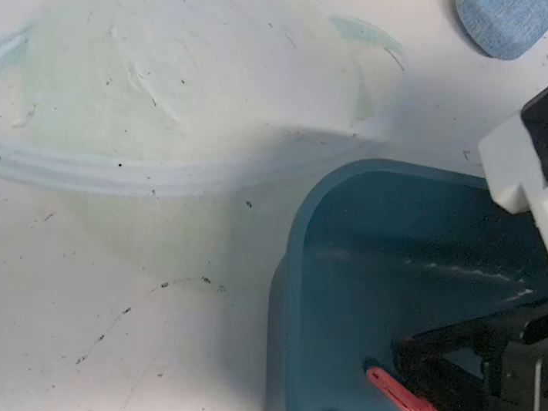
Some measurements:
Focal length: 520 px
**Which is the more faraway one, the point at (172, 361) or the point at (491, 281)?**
Looks like the point at (491, 281).

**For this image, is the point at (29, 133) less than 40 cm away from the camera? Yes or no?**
Yes

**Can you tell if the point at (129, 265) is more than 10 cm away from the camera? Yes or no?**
Yes

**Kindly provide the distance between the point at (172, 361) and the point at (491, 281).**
The distance is about 19.9 cm.

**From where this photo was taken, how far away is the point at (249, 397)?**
Maybe 24.6 cm.

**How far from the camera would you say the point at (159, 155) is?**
Roughly 28.2 cm.

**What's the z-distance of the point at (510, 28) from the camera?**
I'd say 36.8 cm.

